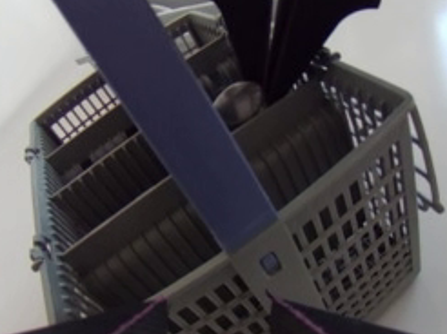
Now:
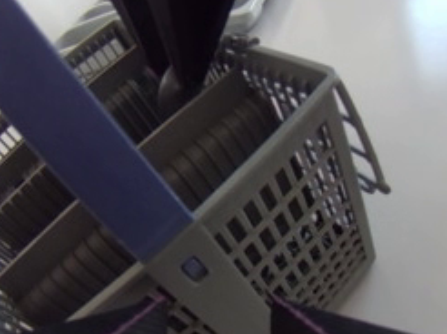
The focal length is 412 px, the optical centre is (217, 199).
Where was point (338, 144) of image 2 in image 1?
[405, 163]
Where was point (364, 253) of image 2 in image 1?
[411, 265]
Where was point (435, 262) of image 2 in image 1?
out of view
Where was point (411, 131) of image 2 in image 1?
out of view
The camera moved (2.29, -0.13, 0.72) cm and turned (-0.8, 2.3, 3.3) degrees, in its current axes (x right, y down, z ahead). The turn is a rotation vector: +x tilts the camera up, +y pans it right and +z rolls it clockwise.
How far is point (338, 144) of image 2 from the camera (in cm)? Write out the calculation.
Match in image 1: (405, 163)
Lens distortion: too large to triangulate
Depth by eye ≈ 13.9 cm
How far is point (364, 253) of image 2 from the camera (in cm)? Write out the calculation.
Match in image 1: (411, 265)
Lens distortion: too large to triangulate
Depth by eye ≈ 19.2 cm
